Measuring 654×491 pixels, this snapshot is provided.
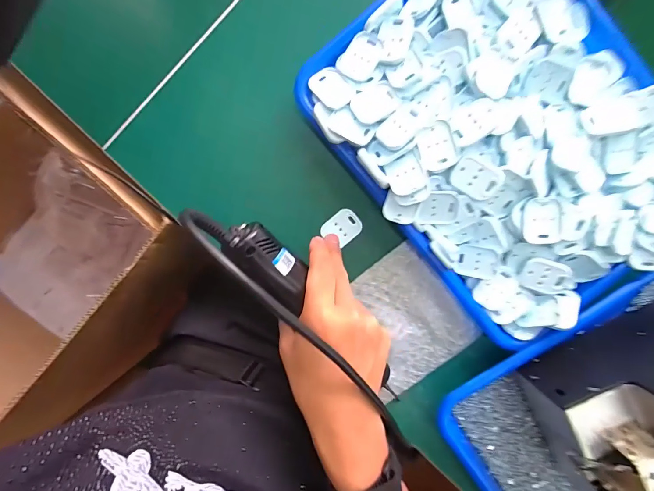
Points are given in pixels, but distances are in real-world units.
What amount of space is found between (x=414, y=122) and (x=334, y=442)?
259 millimetres

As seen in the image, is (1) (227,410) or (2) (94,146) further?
(2) (94,146)

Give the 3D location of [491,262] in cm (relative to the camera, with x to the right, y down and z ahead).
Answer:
(15.2, 1.6, 31.5)

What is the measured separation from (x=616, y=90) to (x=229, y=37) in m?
0.354

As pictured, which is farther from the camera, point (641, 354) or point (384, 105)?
point (641, 354)

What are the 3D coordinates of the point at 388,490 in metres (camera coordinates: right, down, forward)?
(0.046, 0.186, 0.258)

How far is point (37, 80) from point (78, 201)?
24.2 centimetres

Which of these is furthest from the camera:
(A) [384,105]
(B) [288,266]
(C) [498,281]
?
(C) [498,281]

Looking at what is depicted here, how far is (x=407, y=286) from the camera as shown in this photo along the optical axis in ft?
1.125

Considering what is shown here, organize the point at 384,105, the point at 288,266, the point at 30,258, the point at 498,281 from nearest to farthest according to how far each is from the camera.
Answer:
the point at 288,266 < the point at 384,105 < the point at 498,281 < the point at 30,258

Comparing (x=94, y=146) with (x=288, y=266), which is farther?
(x=94, y=146)

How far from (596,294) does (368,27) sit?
0.317 metres

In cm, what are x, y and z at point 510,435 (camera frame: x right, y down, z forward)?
(18.8, 19.5, 35.0)

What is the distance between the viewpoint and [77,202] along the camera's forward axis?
0.545 metres

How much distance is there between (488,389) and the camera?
1.139 ft

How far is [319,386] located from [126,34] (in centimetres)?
46.7

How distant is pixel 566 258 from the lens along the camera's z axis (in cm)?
31.2

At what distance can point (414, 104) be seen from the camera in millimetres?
289

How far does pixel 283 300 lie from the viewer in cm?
26.5

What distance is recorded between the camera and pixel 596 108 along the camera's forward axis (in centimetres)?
29.5

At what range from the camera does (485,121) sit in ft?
0.911

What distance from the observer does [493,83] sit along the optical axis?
280mm

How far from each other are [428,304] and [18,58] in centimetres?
46.4
